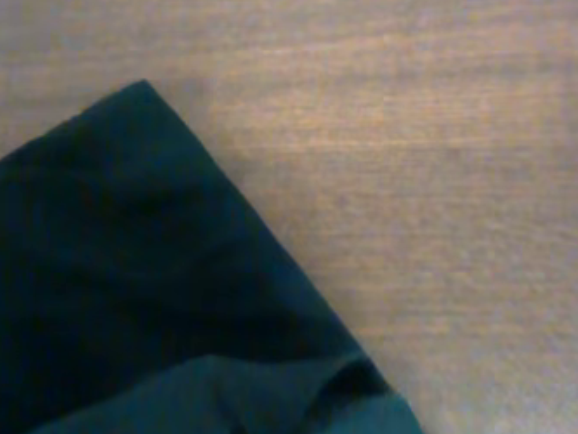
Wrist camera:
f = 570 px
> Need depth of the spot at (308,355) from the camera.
27.1 centimetres
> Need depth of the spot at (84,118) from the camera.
32.6 centimetres
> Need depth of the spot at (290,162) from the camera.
31.1 centimetres
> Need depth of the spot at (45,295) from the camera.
29.0 centimetres
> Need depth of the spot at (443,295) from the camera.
28.2 centimetres
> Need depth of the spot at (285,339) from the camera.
27.5 centimetres
